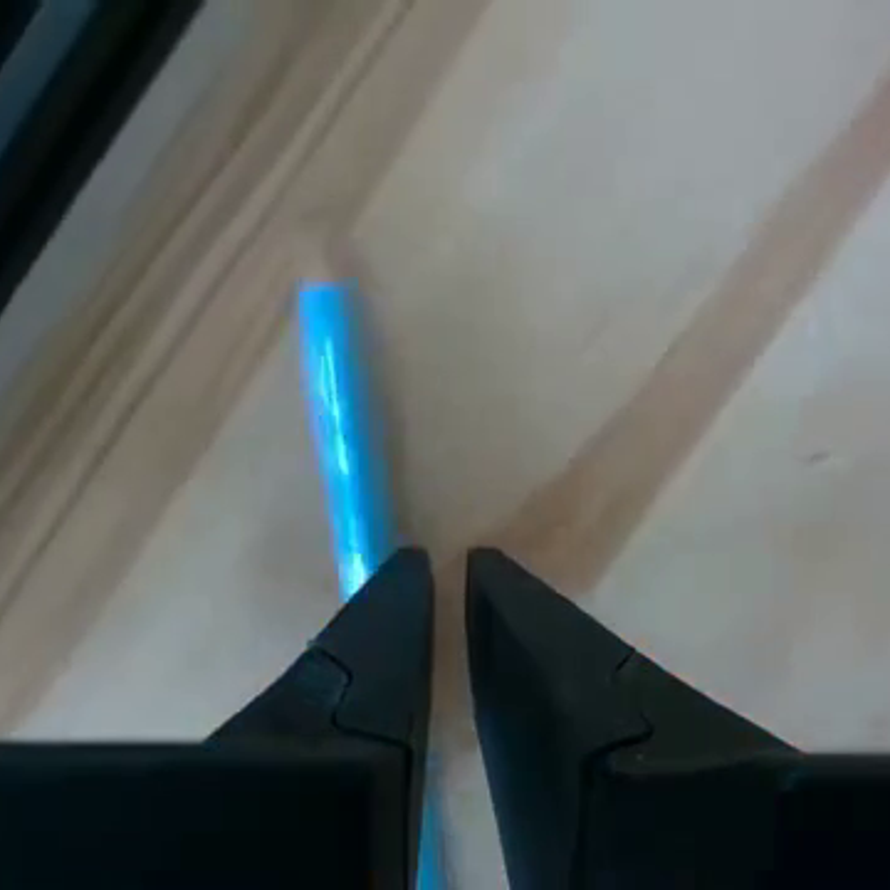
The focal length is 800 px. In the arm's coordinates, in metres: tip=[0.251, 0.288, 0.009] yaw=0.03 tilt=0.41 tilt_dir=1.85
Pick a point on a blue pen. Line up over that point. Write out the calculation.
Blue pen: pixel (347, 433)
Going straight down, the gripper lands at: (458, 586)
Gap right in the image ≈ -0.015 m
Gap up in the image ≈ 0.021 m
Image right, in the arm's axes = (cos(yaw), sin(yaw)) = (cos(0.03), sin(0.03)) = (1.000, 0.030)
Image up, in the arm's axes = (-sin(yaw), cos(yaw)) = (-0.030, 1.000)
Move = gap right × image right + gap up × image up = -0.015 × (1.000, 0.030) + 0.021 × (-0.030, 1.000) = (-0.016, 0.021) m
Target = tip + move = (0.251, 0.288) + (-0.016, 0.021) = (0.235, 0.309) m
Distance to move = √((-0.016)² + 0.021²) = 0.026 m
Already lined up (within 0.02 m)? 0.026 ≥ 0.02, so no
